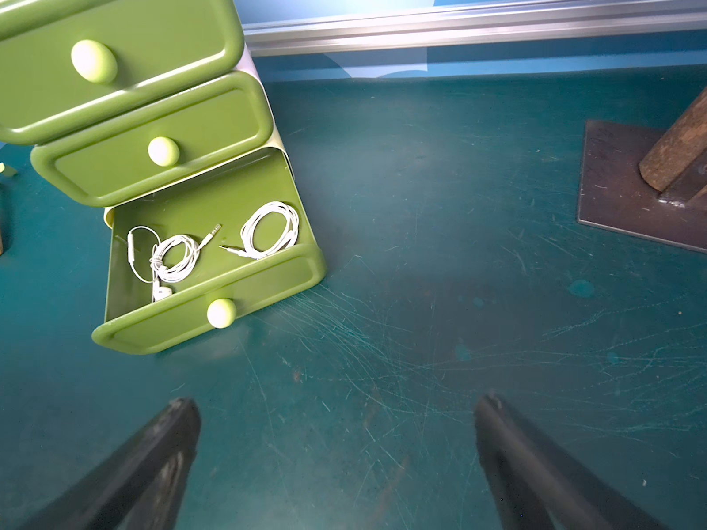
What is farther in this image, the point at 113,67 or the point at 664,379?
the point at 664,379

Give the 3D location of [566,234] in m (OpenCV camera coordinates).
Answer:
(0.208, -0.029, 0.310)

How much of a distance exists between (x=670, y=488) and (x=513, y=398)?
94 millimetres

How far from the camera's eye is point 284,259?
243 millimetres

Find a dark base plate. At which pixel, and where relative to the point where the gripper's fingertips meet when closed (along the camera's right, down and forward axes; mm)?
(640,192), offset (297, -115, 227)

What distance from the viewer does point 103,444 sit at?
24.8cm

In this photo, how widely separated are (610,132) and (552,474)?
431 mm

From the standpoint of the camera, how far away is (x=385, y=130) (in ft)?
1.341

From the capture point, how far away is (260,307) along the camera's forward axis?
11.19 inches

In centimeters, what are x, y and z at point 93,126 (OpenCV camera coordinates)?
(-20.6, -10.2, 21.4)

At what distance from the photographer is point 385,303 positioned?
291 mm

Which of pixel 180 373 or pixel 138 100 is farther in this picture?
pixel 180 373

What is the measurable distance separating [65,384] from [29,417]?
3.6 cm

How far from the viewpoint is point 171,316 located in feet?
0.789

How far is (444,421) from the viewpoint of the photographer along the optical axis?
0.241 m

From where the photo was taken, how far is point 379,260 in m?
0.313

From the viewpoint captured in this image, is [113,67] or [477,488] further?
[477,488]

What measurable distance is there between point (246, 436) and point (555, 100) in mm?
508
